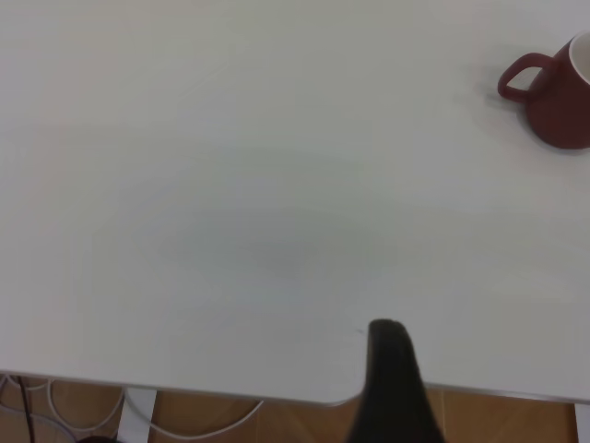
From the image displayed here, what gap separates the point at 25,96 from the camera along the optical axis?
44.8cm

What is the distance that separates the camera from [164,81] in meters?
0.471

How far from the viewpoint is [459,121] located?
486 mm

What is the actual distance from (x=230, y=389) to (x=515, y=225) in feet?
0.840

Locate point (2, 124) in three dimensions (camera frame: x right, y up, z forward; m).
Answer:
(-0.228, 0.080, 0.435)

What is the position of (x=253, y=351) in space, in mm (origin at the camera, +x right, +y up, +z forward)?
(-33, -86, 394)

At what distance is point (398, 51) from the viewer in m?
0.507

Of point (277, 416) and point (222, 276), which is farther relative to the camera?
point (277, 416)

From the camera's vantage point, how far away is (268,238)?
16.83 inches

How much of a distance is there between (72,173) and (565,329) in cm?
38.8

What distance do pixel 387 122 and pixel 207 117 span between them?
0.150m

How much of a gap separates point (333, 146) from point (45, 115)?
0.227m

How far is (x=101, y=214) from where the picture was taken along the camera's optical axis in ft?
1.374

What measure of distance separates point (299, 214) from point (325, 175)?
42mm

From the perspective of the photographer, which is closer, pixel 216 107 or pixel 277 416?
pixel 216 107

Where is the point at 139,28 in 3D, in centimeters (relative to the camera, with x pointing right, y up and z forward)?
(-13.8, 17.2, 48.9)

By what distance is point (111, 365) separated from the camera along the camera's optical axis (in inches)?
14.95

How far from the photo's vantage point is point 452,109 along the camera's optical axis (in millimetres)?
489

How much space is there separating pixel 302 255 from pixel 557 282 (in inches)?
7.82

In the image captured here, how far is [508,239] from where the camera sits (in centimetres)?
44.9
